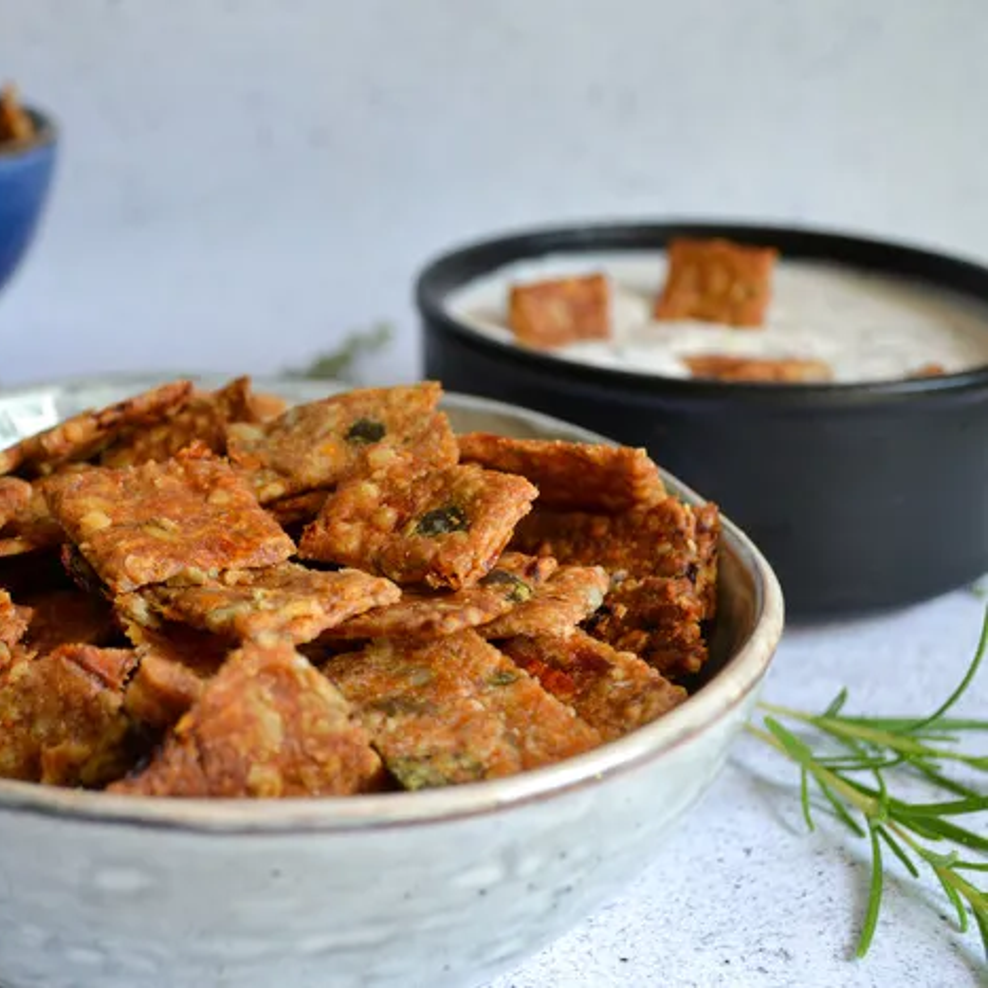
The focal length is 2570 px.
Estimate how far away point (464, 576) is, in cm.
40.1
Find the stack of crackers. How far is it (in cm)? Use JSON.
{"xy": [246, 599], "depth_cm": 39.3}
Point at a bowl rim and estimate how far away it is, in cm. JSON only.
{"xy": [233, 815], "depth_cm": 34.5}
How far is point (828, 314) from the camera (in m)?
0.587
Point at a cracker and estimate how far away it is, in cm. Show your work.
Pixel: (263, 737)
Endpoints: (111, 785), (356, 724)
Span in pixels = √((356 − 111)² + (785 − 724)²) = 252 px
True span ≈ 3.6 cm
Depth = focal length × true span ÷ span in pixels = 2570 × 3.6 ÷ 252 = 36.7 cm
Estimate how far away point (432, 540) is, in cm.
40.5
